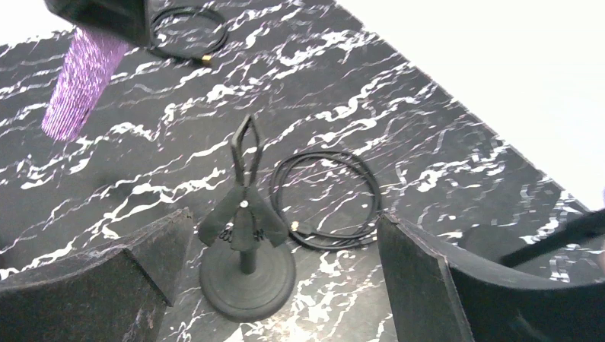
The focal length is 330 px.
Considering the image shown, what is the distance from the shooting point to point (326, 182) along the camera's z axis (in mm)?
463

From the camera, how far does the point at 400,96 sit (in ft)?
1.888

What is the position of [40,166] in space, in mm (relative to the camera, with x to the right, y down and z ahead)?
(-335, -5, 415)

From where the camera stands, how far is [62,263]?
0.083 meters

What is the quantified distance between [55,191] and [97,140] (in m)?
0.084

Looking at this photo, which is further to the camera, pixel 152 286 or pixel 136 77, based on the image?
pixel 136 77

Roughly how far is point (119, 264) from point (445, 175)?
490 millimetres

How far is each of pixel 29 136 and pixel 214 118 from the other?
0.801 feet

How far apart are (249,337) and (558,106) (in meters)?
0.542

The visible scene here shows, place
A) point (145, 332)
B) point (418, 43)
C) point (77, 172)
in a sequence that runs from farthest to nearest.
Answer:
point (418, 43) → point (77, 172) → point (145, 332)

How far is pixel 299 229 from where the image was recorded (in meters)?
0.412

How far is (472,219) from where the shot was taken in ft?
1.523

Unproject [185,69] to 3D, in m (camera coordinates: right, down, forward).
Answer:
(-0.192, -0.166, 0.539)

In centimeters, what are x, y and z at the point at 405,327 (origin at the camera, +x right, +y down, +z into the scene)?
(3.5, 5.3, 11.0)

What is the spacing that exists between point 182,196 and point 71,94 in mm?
163

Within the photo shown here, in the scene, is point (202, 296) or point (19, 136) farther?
point (19, 136)

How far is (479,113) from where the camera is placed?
580mm

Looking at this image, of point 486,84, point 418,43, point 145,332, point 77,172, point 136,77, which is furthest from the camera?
point 418,43

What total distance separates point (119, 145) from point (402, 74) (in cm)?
48.5

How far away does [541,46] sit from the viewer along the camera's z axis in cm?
48.2

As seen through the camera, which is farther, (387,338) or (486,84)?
(486,84)

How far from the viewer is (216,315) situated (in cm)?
35.4

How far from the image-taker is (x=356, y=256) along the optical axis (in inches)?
16.19
